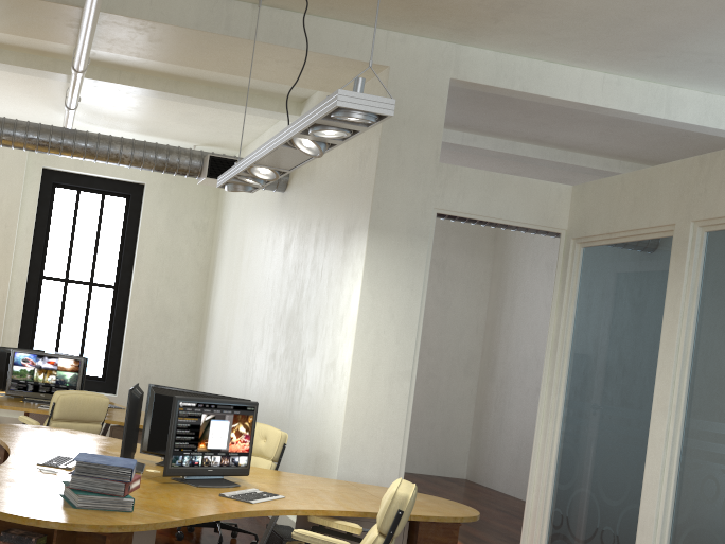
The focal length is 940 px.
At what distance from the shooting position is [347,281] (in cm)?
830

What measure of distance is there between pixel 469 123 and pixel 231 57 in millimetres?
3530

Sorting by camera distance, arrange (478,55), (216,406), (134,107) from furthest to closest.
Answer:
1. (134,107)
2. (478,55)
3. (216,406)

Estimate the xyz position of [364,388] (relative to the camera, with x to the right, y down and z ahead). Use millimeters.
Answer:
(5, 971, 7929)

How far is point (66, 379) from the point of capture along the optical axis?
9901 mm

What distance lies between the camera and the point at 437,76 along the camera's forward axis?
8279 mm

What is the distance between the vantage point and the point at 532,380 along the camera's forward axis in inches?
568

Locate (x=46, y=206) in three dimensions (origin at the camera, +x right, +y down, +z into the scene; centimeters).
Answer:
(-480, -103, 1384)

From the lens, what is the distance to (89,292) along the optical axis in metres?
14.1

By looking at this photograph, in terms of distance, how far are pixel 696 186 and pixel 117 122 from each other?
7.82 m

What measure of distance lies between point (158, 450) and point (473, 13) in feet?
13.5

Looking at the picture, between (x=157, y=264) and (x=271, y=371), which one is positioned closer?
(x=271, y=371)

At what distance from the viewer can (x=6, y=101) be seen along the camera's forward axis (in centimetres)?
1183

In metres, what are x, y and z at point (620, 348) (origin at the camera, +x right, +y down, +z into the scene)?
(1.96, 0.60, 7.80)

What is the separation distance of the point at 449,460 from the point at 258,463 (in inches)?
330

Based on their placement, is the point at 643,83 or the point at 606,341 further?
the point at 643,83

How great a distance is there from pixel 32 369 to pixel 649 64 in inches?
261

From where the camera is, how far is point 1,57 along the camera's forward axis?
376 inches

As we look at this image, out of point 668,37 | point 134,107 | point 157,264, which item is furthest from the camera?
point 157,264

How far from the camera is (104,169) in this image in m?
14.0

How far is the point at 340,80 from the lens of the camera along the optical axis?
863cm

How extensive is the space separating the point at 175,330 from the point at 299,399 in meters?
5.66
